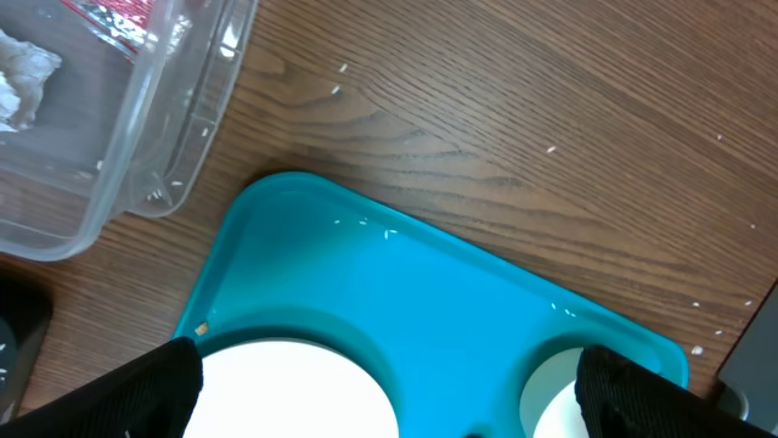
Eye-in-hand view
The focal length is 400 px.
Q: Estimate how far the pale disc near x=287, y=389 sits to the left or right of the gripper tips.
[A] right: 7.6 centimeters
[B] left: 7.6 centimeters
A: B
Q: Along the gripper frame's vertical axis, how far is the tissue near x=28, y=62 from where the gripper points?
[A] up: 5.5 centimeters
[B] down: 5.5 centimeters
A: A
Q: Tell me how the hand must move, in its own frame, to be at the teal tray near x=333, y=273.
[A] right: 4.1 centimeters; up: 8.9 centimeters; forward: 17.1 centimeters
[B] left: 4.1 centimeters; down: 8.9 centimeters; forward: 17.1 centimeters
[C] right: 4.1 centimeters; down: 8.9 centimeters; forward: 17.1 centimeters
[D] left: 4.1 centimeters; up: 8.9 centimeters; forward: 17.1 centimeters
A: B
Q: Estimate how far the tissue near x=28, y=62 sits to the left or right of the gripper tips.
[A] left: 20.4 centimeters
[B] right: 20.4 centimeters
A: A
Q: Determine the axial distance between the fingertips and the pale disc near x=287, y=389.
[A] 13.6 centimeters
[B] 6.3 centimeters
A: A
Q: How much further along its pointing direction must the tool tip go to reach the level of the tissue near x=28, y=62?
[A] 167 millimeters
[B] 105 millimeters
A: A
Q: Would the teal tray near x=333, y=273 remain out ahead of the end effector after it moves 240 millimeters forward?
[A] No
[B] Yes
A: A
